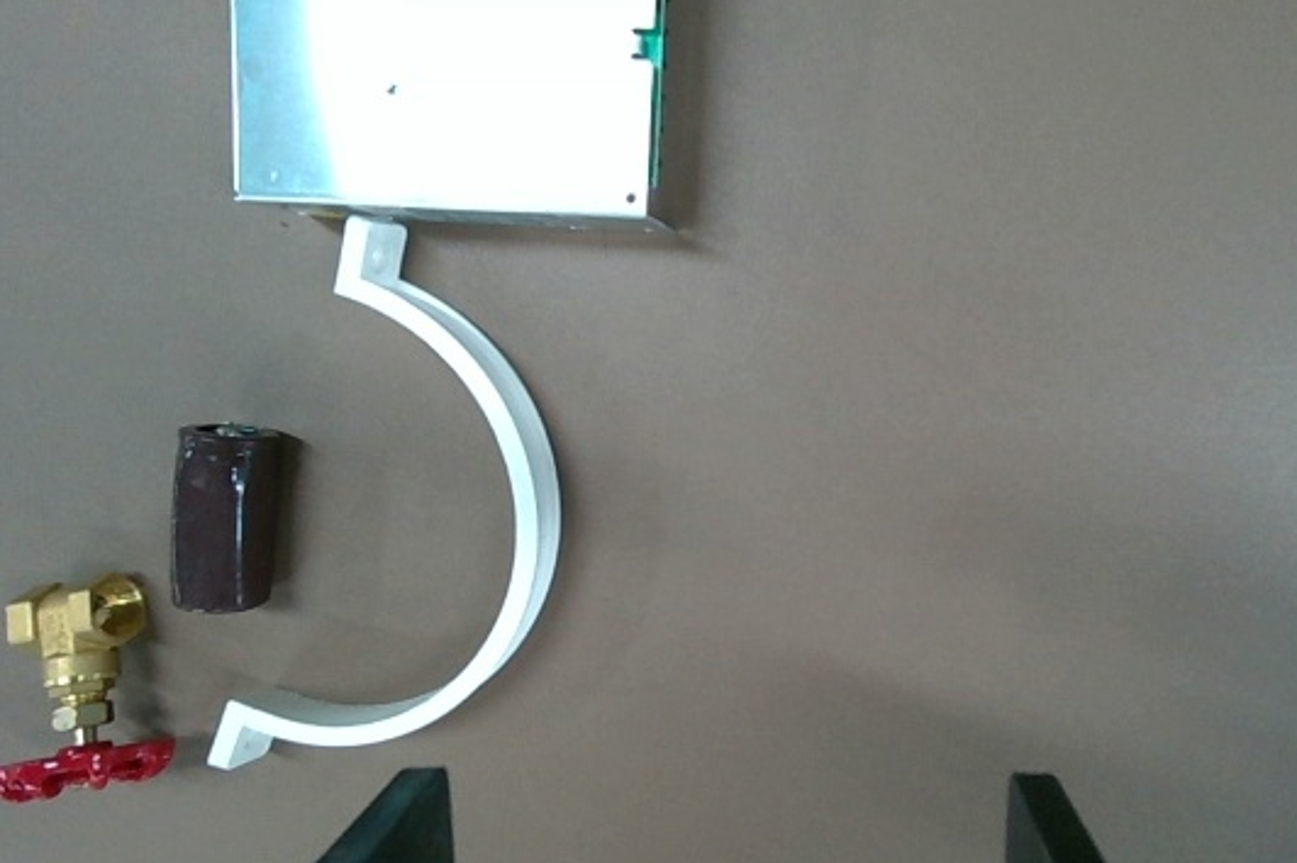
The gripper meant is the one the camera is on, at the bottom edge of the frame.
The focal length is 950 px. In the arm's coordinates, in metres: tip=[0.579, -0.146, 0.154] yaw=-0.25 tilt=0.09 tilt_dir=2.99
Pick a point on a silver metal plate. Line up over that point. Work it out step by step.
Silver metal plate: at (447, 30)
Where the gripper would land: (800, 603)
Offset right in the picture ≈ -0.096 m
Offset up in the picture ≈ 0.179 m
Picture right, in the arm's axes = (cos(yaw), sin(yaw)) = (cos(-0.25), sin(-0.25)) = (0.969, -0.247)
Picture up, in the arm's axes = (-sin(yaw), cos(yaw)) = (0.247, 0.969)
Move = offset right × picture right + offset up × picture up = -0.096 × (0.969, -0.247) + 0.179 × (0.247, 0.969) = (-0.049, 0.197) m
Target = tip + move = (0.579, -0.146) + (-0.049, 0.197) = (0.530, 0.051) m
Distance to move = √((-0.049)² + 0.197²) = 0.203 m
Lined up to begin with (within 0.02 m)? 0.203 ≥ 0.02, so no
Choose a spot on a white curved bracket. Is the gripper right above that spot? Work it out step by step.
White curved bracket: at (279, 713)
Where the gripper would land: (800, 603)
Offset right in the picture ≈ -0.182 m
Offset up in the picture ≈ -0.036 m
Picture right, in the arm's axes = (cos(yaw), sin(yaw)) = (cos(-0.25), sin(-0.25)) = (0.969, -0.247)
Picture up, in the arm's axes = (-sin(yaw), cos(yaw)) = (0.247, 0.969)
Move = offset right × picture right + offset up × picture up = -0.182 × (0.969, -0.247) + (-0.036) × (0.247, 0.969) = (-0.185, 0.010) m
Target = tip + move = (0.579, -0.146) + (-0.185, 0.010) = (0.394, -0.136) m
Distance to move = √((-0.185)² + 0.010²) = 0.185 m
Lined up (within 0.02 m)? 0.185 ≥ 0.02, so no
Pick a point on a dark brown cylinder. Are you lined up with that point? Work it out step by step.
Dark brown cylinder: at (230, 461)
Where the gripper would land: (800, 603)
Offset right in the picture ≈ -0.189 m
Offset up in the picture ≈ 0.052 m
Picture right, in the arm's axes = (cos(yaw), sin(yaw)) = (cos(-0.25), sin(-0.25)) = (0.969, -0.247)
Picture up, in the arm's axes = (-sin(yaw), cos(yaw)) = (0.247, 0.969)
Move = offset right × picture right + offset up × picture up = -0.189 × (0.969, -0.247) + 0.052 × (0.247, 0.969) = (-0.170, 0.097) m
Target = tip + move = (0.579, -0.146) + (-0.170, 0.097) = (0.409, -0.049) m
Distance to move = √((-0.170)² + 0.097²) = 0.196 m
Lined up (within 0.02 m)? 0.196 ≥ 0.02, so no
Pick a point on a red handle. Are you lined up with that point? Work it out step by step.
Red handle: at (101, 761)
Where the gripper would land: (800, 603)
Offset right in the picture ≈ -0.236 m
Offset up in the picture ≈ -0.048 m
Picture right, in the arm's axes = (cos(yaw), sin(yaw)) = (cos(-0.25), sin(-0.25)) = (0.969, -0.247)
Picture up, in the arm's axes = (-sin(yaw), cos(yaw)) = (0.247, 0.969)
Move = offset right × picture right + offset up × picture up = -0.236 × (0.969, -0.247) + (-0.048) × (0.247, 0.969) = (-0.241, 0.012) m
Target = tip + move = (0.579, -0.146) + (-0.241, 0.012) = (0.338, -0.134) m
Distance to move = √((-0.241)² + 0.012²) = 0.241 m
Lined up (within 0.02 m)? 0.241 ≥ 0.02, so no
